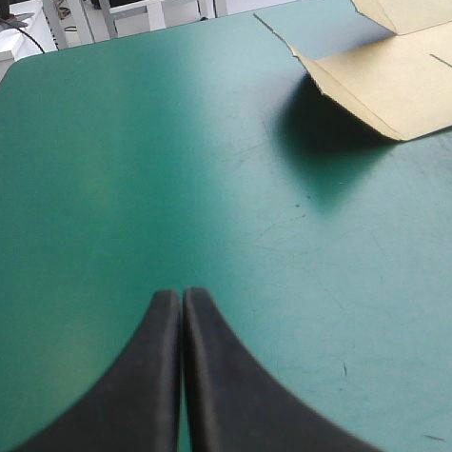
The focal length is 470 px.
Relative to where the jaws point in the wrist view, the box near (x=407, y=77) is 2 centimetres up.
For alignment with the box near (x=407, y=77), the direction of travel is right.
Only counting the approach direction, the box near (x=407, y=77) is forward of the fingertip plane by 38 centimetres.
